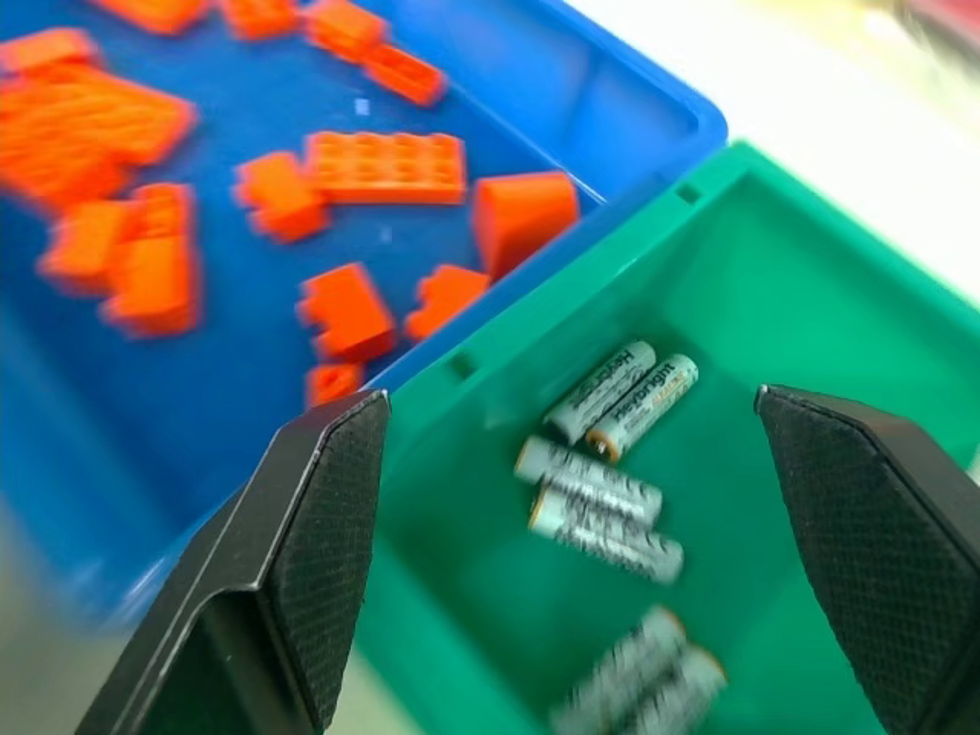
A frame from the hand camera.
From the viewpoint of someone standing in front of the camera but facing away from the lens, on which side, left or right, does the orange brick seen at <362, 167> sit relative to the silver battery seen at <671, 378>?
left
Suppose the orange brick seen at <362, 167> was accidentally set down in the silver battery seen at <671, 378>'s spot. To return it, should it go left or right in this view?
left
